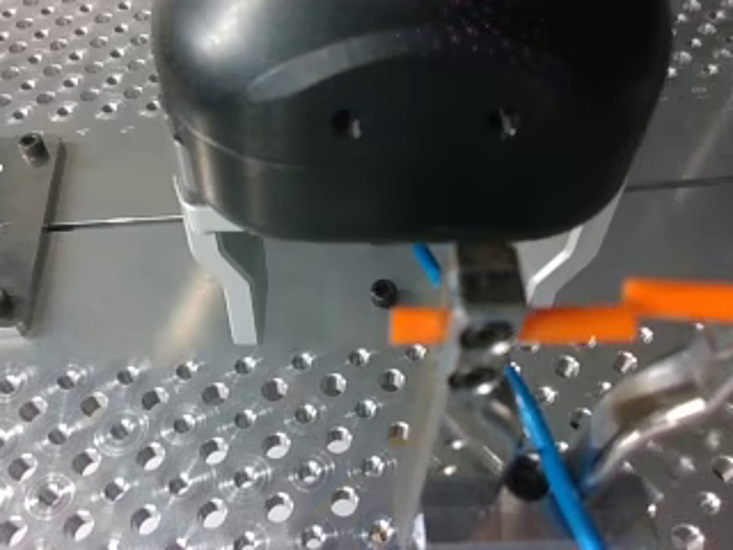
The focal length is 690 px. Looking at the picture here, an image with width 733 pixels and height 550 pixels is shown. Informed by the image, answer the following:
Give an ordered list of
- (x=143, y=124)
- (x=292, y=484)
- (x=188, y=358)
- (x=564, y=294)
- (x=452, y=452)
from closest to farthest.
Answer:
(x=452, y=452) < (x=292, y=484) < (x=188, y=358) < (x=564, y=294) < (x=143, y=124)

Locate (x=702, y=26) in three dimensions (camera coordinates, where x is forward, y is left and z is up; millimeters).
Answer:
(359, -166, 123)

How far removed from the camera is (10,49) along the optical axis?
34.2 cm

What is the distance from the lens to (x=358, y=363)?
245mm

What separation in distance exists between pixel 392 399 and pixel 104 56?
0.228m

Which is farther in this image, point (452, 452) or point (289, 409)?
point (289, 409)

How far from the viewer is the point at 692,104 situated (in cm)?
32.5

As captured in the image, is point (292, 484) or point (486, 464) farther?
point (292, 484)

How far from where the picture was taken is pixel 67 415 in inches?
8.92

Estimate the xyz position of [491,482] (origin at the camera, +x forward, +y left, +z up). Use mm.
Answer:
(86, -15, -25)

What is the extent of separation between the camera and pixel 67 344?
24.2cm

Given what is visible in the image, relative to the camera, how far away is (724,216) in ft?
0.935

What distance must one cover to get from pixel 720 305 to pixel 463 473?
36 mm

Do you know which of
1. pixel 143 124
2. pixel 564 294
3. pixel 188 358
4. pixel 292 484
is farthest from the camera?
pixel 143 124

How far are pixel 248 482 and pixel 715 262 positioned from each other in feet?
0.626

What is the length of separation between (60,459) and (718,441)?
0.211m

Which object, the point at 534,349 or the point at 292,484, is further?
the point at 534,349

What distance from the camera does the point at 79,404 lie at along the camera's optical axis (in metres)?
0.229

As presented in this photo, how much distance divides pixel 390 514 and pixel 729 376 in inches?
6.29

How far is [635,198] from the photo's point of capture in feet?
0.951

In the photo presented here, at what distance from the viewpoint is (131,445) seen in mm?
221

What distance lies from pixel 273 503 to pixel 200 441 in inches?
1.26

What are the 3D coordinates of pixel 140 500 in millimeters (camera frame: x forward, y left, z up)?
(211, 70, -70)
